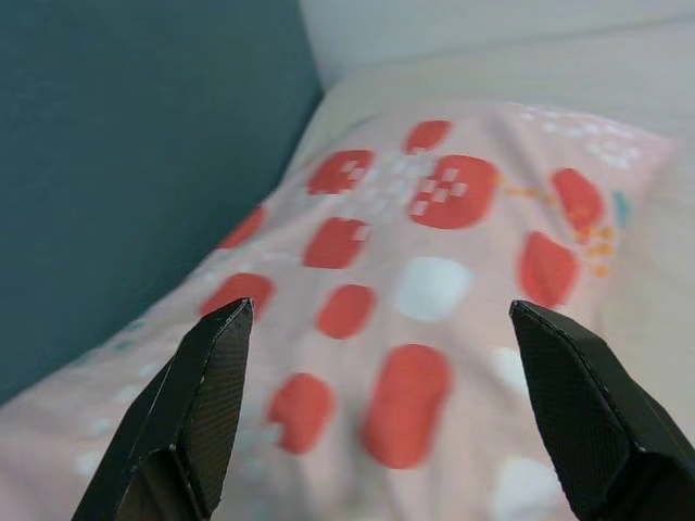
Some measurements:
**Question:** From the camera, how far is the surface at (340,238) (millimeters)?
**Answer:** The surface at (340,238) sits about 359 mm away.

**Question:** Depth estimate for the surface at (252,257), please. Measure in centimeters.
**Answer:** Its depth is about 37.7 cm.

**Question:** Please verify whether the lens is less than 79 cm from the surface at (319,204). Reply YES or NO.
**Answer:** YES.

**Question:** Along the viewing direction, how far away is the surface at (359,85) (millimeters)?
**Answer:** 806 mm, roughly.

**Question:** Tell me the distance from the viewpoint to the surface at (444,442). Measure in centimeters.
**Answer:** 25.0 cm or so.

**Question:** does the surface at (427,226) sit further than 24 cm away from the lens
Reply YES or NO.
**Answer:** YES.

